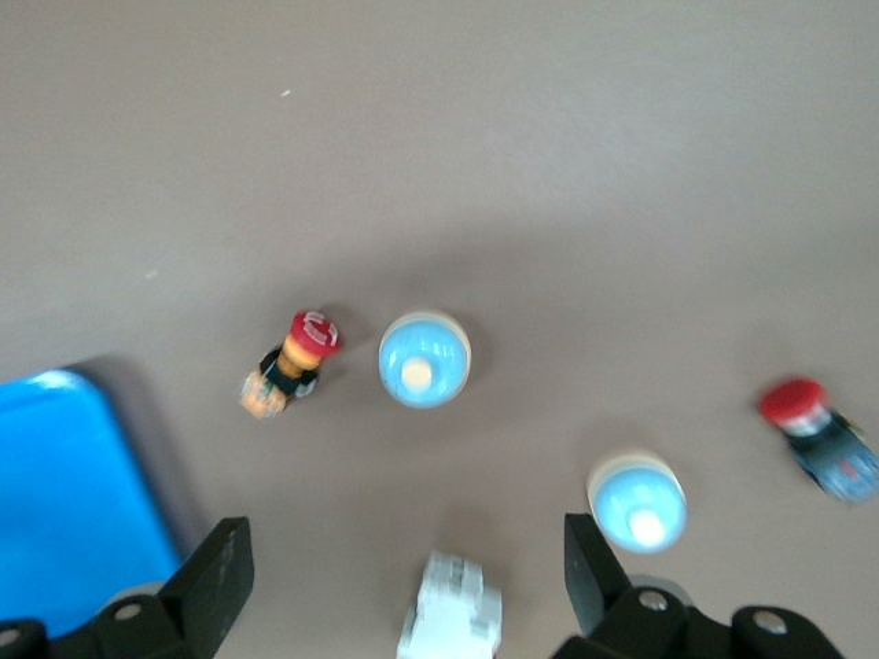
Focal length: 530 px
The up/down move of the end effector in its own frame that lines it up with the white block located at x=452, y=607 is 17 cm down.
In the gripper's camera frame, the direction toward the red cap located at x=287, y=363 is up.
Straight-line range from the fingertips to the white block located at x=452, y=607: 27 cm.
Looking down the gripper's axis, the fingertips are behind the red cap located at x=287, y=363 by 21 cm.
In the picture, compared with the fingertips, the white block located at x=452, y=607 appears lower.
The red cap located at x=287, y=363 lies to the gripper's left.
